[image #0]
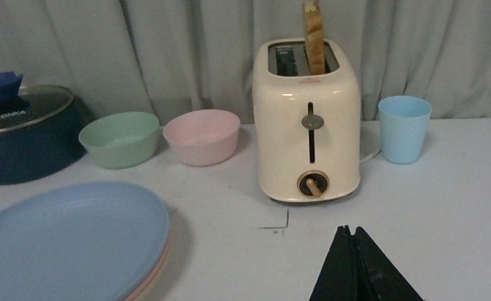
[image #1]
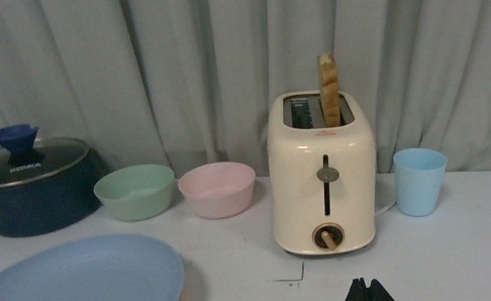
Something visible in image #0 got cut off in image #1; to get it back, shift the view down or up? down
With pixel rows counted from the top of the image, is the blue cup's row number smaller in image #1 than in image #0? no
